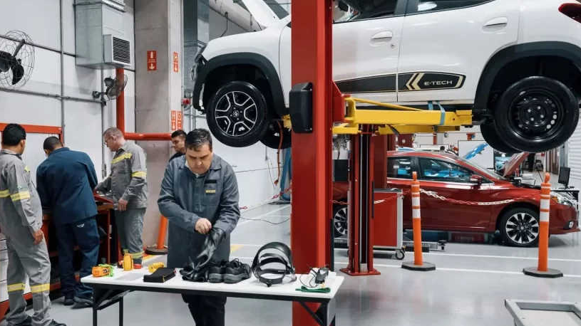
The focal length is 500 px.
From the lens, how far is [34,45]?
5687 mm

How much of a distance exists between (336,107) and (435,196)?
4.30 metres

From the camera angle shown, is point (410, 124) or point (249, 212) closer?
point (410, 124)

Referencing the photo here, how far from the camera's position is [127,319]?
4.27 m

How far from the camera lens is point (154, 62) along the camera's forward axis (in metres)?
7.50

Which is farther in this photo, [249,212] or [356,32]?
[249,212]

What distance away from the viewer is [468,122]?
4250 mm

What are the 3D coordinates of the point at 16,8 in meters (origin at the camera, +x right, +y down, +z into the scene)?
(-3.02, -1.71, 5.44)

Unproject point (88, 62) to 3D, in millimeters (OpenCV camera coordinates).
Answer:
(-2574, -1277, 6330)

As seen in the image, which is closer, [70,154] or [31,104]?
[70,154]

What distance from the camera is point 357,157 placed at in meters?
5.63

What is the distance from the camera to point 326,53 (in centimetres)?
350

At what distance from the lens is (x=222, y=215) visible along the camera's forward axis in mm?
3227

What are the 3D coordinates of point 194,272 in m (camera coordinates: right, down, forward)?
(-0.54, 0.63, 2.84)

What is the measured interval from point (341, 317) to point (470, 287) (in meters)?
1.69

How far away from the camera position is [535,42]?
12.9 feet

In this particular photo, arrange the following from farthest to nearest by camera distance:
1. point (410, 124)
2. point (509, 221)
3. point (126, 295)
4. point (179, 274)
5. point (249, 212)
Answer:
point (249, 212) > point (509, 221) > point (126, 295) > point (410, 124) > point (179, 274)

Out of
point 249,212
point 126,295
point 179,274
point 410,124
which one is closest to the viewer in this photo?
point 179,274

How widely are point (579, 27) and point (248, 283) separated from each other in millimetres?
3184

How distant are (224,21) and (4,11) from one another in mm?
6224

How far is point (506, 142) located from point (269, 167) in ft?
31.7

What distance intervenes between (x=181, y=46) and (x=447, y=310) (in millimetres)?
5555

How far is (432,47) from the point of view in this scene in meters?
4.08
